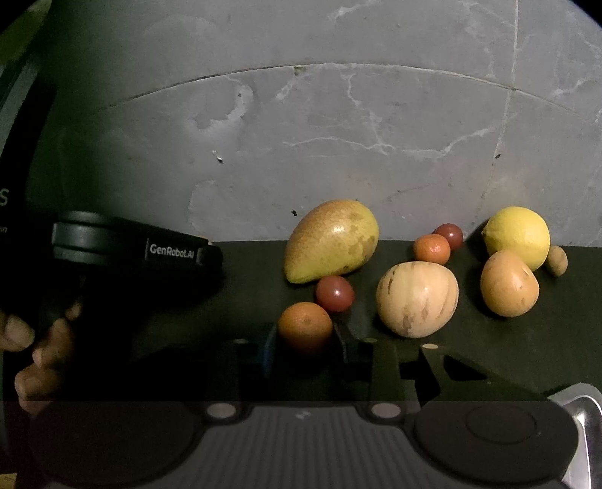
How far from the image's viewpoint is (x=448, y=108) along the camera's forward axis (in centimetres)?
16.1

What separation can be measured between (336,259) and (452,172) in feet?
0.39

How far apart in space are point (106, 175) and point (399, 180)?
25.2 cm

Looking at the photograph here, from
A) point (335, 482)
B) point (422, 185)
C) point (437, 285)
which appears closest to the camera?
point (335, 482)

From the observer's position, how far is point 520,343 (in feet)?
0.50

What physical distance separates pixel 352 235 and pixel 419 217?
0.08m

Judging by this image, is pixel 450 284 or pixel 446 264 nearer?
pixel 450 284

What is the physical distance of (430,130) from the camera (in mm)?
173

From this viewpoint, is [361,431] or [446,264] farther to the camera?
[446,264]

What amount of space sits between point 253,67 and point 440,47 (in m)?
0.12

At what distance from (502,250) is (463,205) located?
0.209 ft

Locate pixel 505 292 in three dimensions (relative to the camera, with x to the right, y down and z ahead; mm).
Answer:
(132, 29, 145)

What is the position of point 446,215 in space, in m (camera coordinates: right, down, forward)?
(0.125, -0.027, 0.218)

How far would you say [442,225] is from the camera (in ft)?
0.68

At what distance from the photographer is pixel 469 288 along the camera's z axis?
7.54 inches

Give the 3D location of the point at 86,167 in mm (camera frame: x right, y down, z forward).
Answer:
(-201, -76, 200)

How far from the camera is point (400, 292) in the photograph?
0.14 meters

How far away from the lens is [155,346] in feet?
0.58

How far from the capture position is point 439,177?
0.20 metres

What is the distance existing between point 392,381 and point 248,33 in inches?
7.64

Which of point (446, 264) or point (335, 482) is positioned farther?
point (446, 264)

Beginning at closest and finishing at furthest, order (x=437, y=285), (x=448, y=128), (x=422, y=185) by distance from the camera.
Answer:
(x=437, y=285) < (x=448, y=128) < (x=422, y=185)

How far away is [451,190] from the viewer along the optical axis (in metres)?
0.20
